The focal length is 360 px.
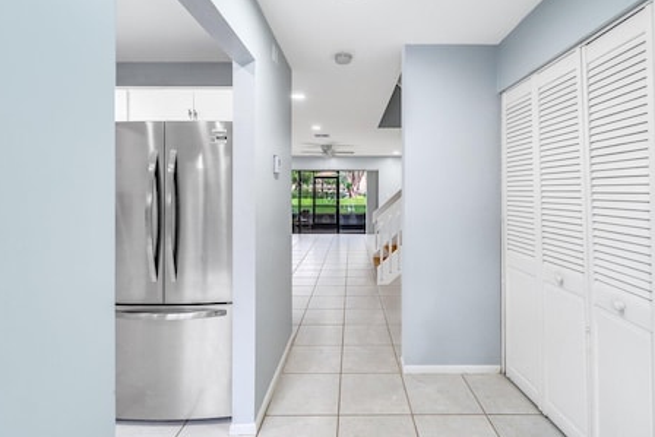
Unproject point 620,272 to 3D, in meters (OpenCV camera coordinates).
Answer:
(1.32, 0.24, 1.55)

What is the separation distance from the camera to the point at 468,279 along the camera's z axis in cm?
278

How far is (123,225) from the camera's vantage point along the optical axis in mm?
2369

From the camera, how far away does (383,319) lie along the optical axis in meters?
4.13

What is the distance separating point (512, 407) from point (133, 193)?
2785mm

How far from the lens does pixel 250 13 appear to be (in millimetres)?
1966

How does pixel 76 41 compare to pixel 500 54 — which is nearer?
pixel 76 41

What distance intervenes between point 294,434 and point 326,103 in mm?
3599

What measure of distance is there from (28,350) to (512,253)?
2.68 m

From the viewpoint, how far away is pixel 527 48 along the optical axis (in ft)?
7.17

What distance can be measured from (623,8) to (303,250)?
780 centimetres

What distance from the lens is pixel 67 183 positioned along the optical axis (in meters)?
0.74

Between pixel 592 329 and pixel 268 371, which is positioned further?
pixel 268 371

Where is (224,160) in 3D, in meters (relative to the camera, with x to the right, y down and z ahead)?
(-0.63, -0.38, 2.31)

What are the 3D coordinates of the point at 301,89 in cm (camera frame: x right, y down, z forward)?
(-27, -146, 397)

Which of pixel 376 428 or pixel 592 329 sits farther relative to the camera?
pixel 376 428

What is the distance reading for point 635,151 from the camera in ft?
4.65

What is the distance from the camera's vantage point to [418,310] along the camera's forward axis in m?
2.81

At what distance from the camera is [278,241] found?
2834 mm

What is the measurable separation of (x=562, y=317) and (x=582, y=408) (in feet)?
1.48

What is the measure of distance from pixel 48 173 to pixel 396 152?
960 cm

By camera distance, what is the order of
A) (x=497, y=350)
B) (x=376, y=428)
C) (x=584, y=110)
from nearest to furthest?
(x=584, y=110) → (x=376, y=428) → (x=497, y=350)

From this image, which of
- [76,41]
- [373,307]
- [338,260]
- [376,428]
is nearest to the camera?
[76,41]
